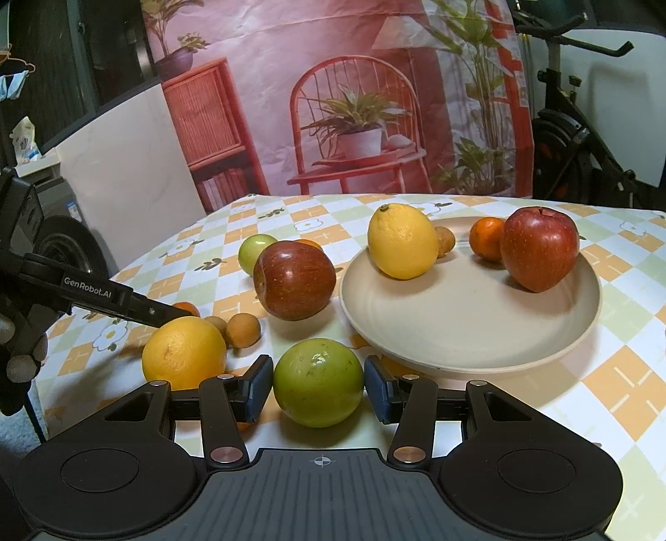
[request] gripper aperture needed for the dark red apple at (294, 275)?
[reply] About 2.4 inches, judging by the image.
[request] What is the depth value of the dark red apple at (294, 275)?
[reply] 8.5 inches or so.
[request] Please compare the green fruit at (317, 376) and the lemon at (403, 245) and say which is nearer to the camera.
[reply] That would be the green fruit.
